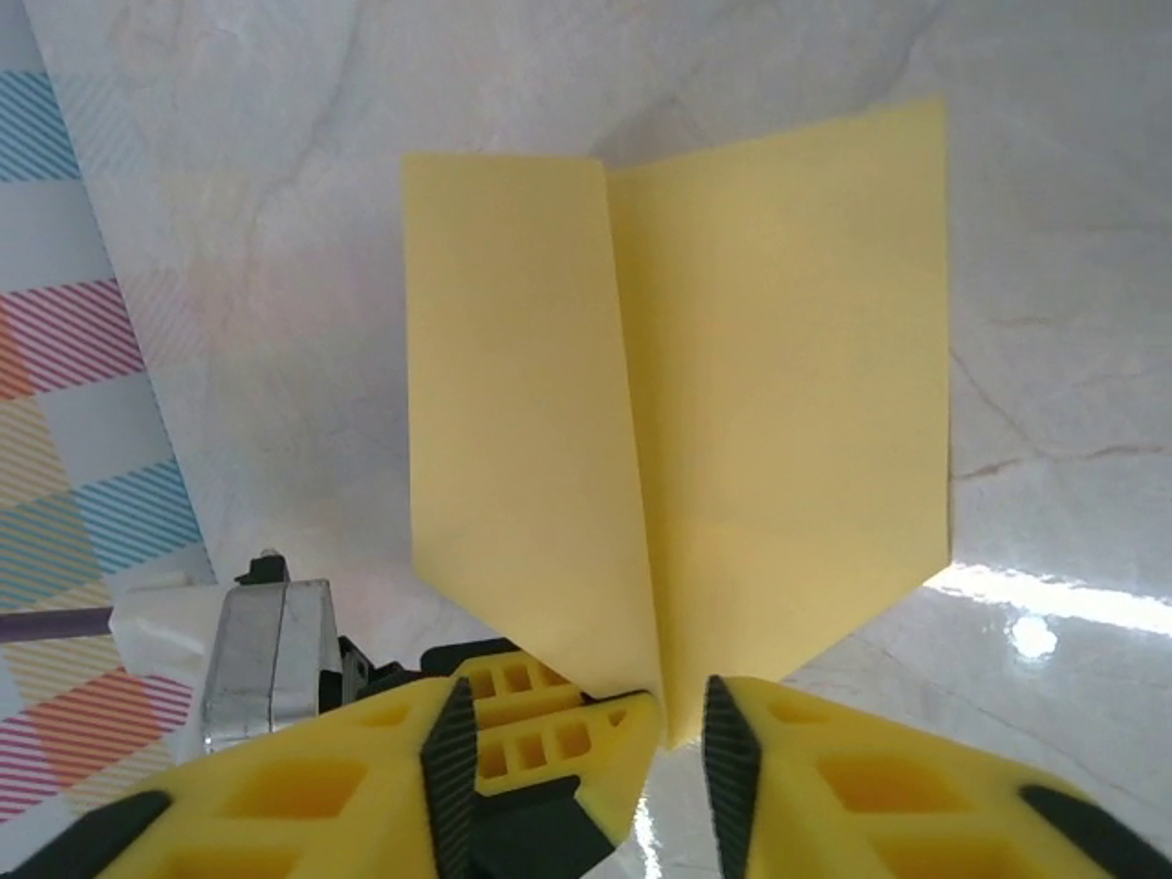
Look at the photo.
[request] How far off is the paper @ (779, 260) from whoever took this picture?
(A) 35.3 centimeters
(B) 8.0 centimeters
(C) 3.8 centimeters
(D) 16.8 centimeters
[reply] D
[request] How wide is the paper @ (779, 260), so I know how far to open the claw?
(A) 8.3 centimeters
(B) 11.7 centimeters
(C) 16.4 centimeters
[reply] B
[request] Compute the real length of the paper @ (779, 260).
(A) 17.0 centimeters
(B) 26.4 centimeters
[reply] A
